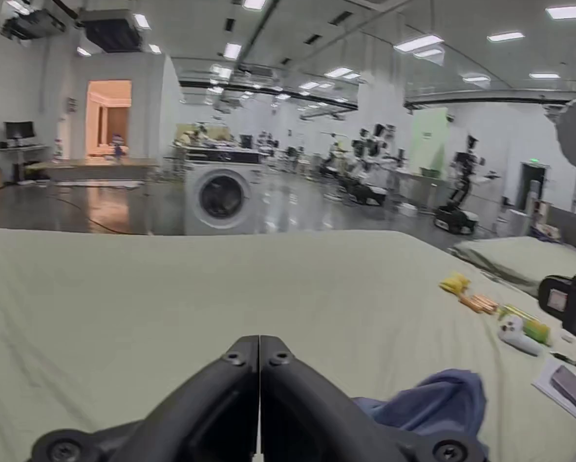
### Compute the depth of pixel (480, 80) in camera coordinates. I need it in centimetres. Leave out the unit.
728.3

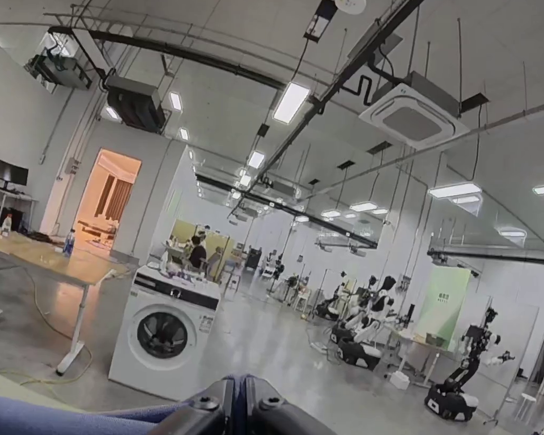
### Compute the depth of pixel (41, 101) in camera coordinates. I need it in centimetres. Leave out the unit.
489.9

